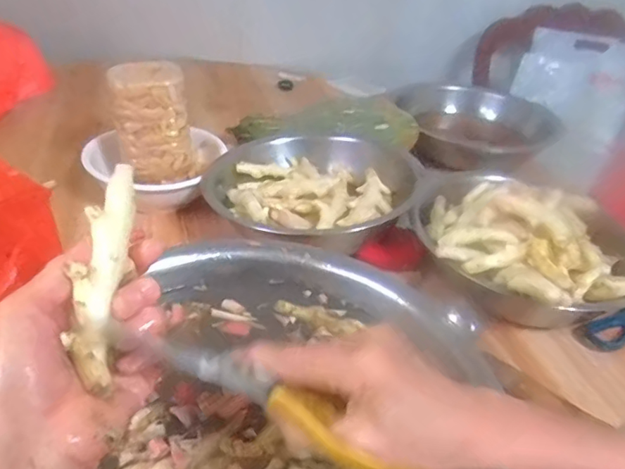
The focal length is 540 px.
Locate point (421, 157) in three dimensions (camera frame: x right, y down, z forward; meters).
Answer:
(0.195, -0.137, 0.975)

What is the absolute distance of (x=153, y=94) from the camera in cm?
68.2

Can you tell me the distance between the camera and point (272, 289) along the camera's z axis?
511 mm

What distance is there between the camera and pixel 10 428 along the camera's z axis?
25.5 centimetres

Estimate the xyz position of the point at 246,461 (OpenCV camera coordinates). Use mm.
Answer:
(-44, 153, 365)

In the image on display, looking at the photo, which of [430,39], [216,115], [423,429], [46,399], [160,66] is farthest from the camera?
[430,39]

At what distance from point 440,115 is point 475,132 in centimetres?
8.9

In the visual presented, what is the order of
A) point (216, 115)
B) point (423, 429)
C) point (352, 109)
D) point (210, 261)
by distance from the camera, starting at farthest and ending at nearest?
1. point (216, 115)
2. point (352, 109)
3. point (210, 261)
4. point (423, 429)

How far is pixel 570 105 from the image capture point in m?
1.195

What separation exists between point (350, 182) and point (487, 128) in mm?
405

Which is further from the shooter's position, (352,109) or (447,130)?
(447,130)

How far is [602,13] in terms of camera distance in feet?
3.428

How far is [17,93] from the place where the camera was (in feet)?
3.078

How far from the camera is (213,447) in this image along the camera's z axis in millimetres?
373

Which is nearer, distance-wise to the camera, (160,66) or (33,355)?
(33,355)

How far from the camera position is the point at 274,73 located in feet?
4.033

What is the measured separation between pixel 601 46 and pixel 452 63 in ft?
0.971

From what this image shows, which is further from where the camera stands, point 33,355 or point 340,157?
point 340,157

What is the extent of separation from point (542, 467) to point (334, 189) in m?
0.481

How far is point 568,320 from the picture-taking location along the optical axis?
62.0 cm

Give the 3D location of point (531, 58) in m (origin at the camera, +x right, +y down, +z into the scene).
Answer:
(0.459, -0.369, 1.156)

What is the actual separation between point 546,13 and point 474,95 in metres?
0.278

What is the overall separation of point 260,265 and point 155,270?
96mm
